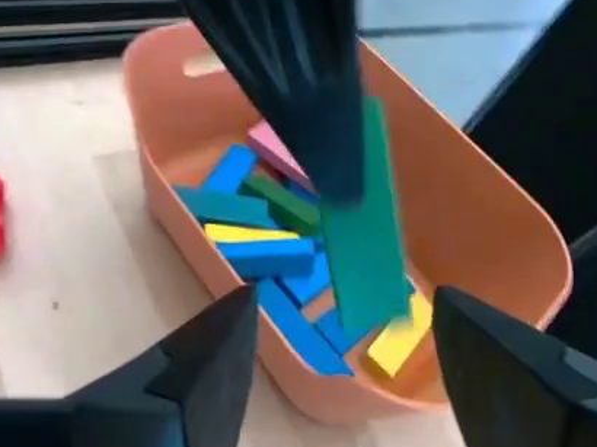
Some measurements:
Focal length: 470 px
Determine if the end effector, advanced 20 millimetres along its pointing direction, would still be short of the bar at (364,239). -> Yes
